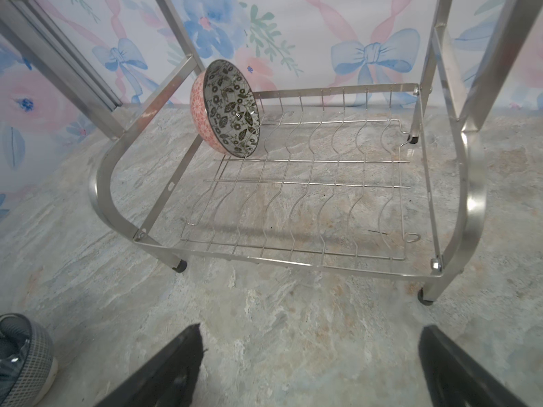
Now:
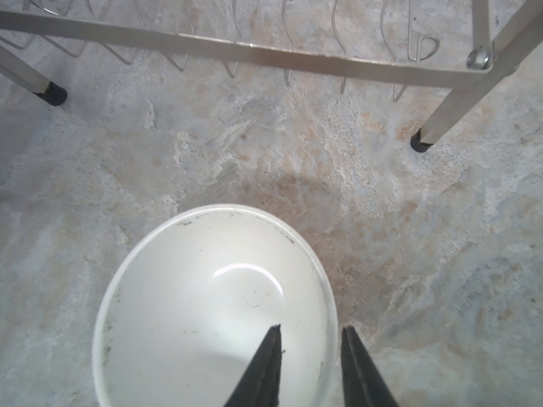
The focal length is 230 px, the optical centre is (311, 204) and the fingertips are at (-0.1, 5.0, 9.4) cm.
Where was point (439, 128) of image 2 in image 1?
[433, 293]
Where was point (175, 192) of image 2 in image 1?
[243, 337]
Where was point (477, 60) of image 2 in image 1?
[434, 266]
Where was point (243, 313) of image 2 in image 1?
out of view
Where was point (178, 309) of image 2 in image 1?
out of view
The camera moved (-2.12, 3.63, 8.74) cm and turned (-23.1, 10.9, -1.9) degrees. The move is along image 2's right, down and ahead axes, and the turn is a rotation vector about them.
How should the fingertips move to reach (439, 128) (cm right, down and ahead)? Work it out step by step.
In image 1: (433, 293)
Lens distortion: small, but non-square pixels can throw off triangulation
Depth ~ 16.2 cm
Right of the camera ~ 9.1 cm
Down from the camera ~ -5.0 cm
From the fingertips = (right, down, depth) - fingertips = (9.1, -5.0, 16.2) - (-0.1, 5.0, 9.4) = (9.2, -10.0, 6.8) cm
If I closed now, would that point be between the fingertips? no
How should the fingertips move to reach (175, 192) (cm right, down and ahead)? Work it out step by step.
In image 1: (243, 337)
Lens distortion: small, but non-square pixels can throw off triangulation
Depth ~ 18.1 cm
Right of the camera = (x - centre x) * depth / focal length = (175 - 311) * 18.1 / 230 = -10.7 cm
Down from the camera = (y - centre y) * depth / focal length = (192 - 204) * 18.1 / 230 = -0.9 cm
From the fingertips = (right, down, depth) - fingertips = (-10.7, -0.9, 18.1) - (-0.1, 5.0, 9.4) = (-10.6, -5.9, 8.7) cm
If I closed now, would that point be between the fingertips? no
